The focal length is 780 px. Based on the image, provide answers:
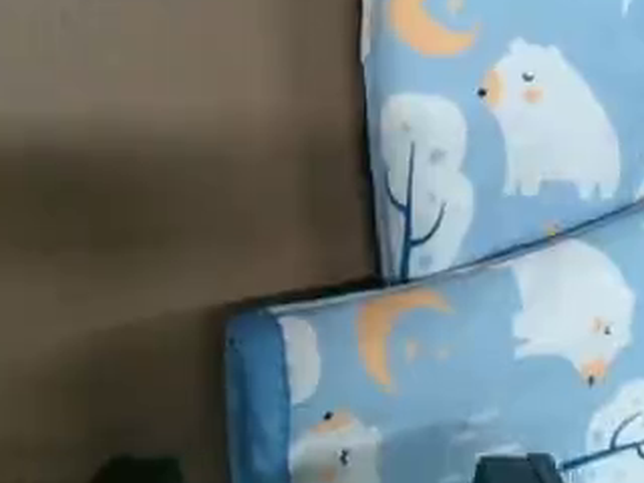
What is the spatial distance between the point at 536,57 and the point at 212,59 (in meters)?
0.079

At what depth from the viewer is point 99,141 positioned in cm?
17.6

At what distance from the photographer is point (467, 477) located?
189mm

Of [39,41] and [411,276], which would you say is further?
[411,276]

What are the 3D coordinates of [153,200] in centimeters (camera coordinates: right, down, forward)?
(-3.8, -1.0, 18.3)

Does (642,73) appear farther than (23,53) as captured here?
Yes

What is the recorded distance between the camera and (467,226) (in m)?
0.193

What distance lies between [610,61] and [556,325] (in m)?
0.073

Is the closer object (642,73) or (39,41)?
(39,41)

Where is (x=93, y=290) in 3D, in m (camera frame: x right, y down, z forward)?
(-0.052, 0.011, 0.182)

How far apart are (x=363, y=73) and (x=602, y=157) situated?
0.231 ft

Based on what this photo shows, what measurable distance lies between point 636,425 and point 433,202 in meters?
0.088

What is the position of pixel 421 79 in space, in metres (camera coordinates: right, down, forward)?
(0.023, -0.038, 0.180)

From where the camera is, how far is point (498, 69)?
18.7 cm

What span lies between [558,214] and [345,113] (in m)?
0.064

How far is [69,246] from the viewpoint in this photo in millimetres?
178

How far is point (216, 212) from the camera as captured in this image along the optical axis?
189 mm

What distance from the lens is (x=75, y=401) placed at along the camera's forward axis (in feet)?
0.608

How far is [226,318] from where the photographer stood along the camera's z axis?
0.196 metres

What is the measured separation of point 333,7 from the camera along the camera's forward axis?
19.0 cm

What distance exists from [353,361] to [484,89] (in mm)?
73
